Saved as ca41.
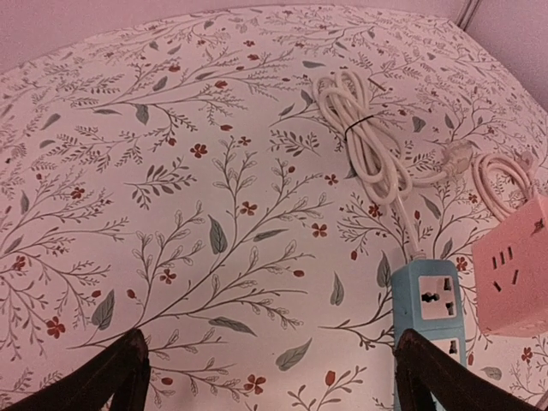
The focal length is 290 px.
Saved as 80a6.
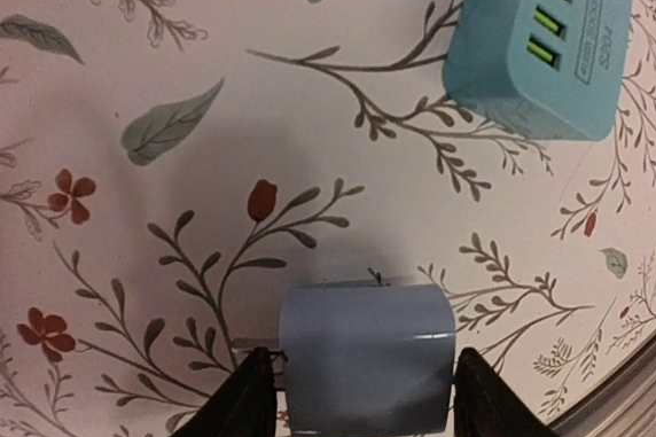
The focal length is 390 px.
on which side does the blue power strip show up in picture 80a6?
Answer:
Right
